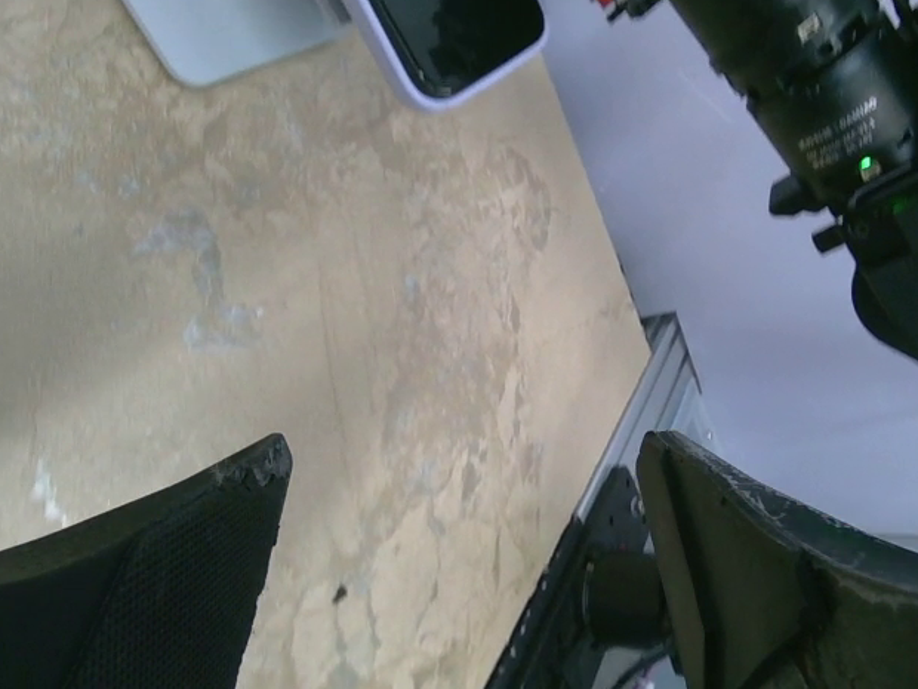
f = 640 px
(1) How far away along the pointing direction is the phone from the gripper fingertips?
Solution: 0.146 metres
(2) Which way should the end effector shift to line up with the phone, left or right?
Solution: left
